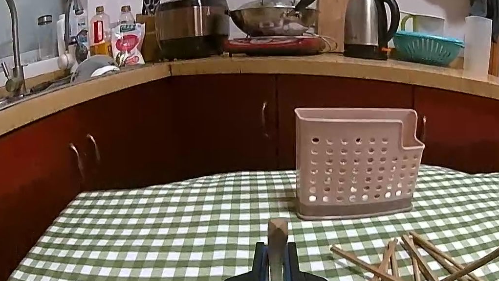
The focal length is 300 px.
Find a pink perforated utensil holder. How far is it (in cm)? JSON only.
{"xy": [355, 164], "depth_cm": 38.9}
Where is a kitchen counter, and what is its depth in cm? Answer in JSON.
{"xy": [325, 68], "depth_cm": 72.3}
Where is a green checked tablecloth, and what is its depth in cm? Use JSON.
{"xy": [140, 254], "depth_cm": 34.9}
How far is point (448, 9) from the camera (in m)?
0.971
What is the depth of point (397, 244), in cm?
36.8
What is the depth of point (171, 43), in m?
0.941
